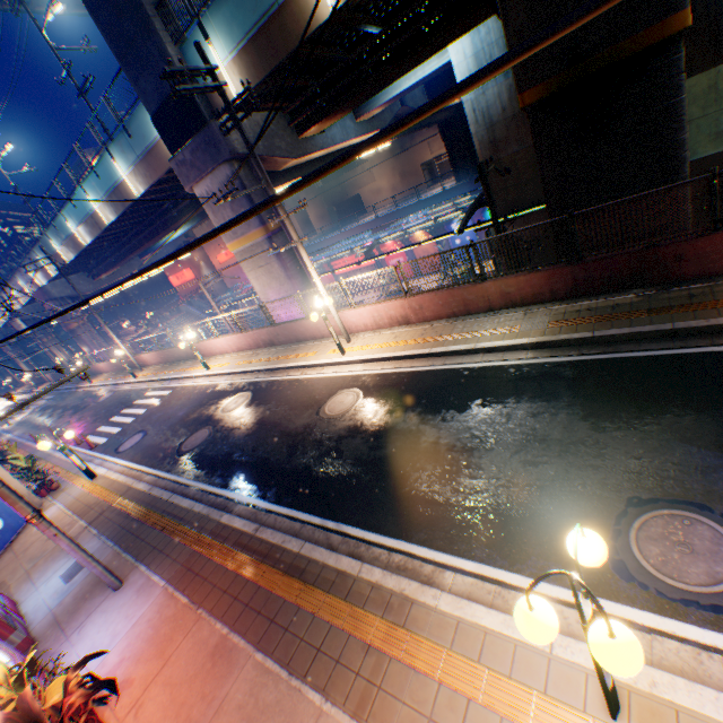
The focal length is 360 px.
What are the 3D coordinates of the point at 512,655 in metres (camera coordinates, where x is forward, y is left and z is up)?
(4.02, -1.68, -3.28)

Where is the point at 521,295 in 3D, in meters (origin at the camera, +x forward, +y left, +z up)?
(10.38, -4.59, 1.90)

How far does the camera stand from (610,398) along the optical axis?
672cm

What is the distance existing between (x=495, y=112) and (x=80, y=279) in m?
39.9

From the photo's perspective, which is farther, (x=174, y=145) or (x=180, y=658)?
(x=174, y=145)

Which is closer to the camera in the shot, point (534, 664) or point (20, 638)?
point (534, 664)

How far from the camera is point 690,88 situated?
13891mm

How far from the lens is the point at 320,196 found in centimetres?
6247

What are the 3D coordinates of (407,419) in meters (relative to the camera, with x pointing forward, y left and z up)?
(8.80, -1.11, -1.42)

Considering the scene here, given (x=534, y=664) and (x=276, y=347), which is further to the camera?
(x=276, y=347)

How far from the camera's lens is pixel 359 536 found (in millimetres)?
6520

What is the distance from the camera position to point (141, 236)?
27875mm

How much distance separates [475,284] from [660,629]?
8799mm

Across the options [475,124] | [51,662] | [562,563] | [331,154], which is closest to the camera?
[562,563]

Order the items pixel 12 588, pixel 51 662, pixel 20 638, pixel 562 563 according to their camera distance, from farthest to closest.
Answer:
pixel 12 588
pixel 20 638
pixel 51 662
pixel 562 563

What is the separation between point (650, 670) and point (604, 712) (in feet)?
1.96

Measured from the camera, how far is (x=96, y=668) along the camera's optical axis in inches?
247

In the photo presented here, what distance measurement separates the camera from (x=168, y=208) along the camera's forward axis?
24.9m

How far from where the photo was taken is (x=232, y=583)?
6574 millimetres

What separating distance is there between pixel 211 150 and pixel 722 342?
1723cm

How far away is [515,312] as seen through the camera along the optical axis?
34.6ft

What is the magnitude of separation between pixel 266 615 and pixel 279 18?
52.4ft

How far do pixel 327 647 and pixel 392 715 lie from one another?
122cm
